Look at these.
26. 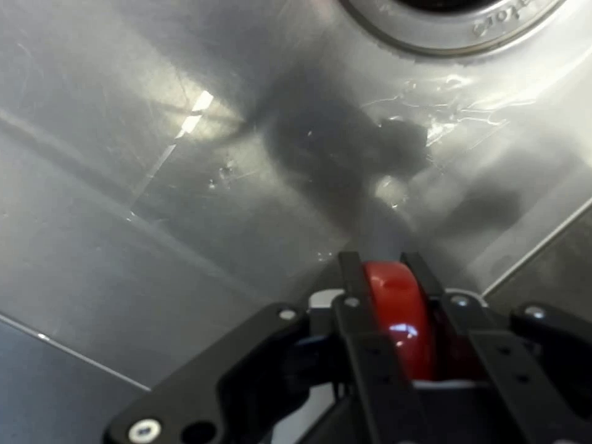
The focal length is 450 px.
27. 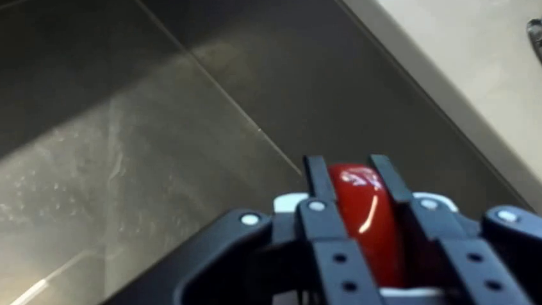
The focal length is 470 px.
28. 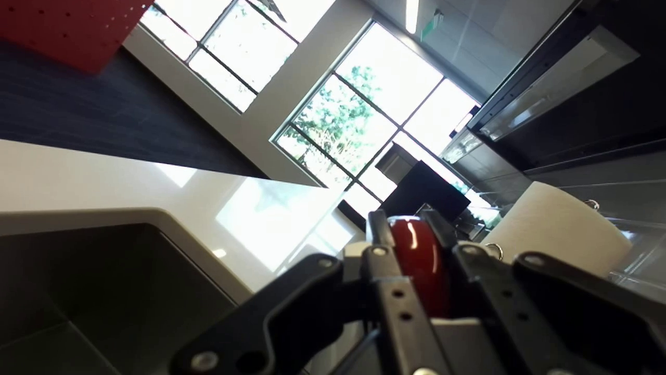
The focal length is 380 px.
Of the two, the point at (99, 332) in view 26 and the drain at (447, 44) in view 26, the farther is the point at (99, 332) in view 26.
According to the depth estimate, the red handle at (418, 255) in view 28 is 140 millimetres from the camera.
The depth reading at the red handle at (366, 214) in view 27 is 136 millimetres.
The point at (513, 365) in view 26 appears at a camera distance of 92 millimetres.
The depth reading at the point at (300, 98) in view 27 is 396 millimetres.
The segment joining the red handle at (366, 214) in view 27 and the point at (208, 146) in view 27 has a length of 272 millimetres.
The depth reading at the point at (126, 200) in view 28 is 352 millimetres.
